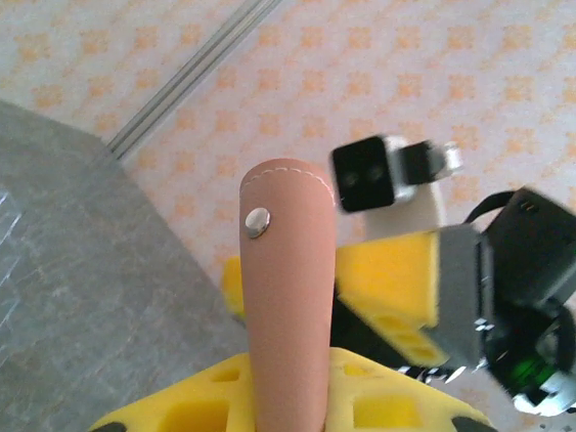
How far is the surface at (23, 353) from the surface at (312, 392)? 37.3 cm
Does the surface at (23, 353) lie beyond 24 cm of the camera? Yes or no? yes
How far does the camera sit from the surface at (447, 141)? 73.4 cm
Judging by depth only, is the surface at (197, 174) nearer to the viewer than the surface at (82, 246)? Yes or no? no
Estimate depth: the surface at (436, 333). 13.2 cm
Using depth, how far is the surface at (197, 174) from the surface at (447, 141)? 50.1 cm
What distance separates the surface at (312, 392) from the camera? 6.3 cm
